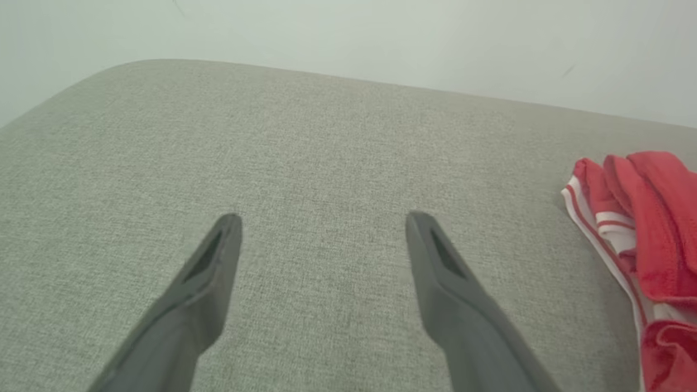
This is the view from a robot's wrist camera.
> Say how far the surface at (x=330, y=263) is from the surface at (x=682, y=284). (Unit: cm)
16.1
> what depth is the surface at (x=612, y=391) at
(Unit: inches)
7.1
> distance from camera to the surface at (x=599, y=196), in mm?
249
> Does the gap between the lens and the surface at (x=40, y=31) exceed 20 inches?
Yes.
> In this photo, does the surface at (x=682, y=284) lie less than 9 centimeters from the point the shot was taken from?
No.
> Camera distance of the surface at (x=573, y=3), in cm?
56.0
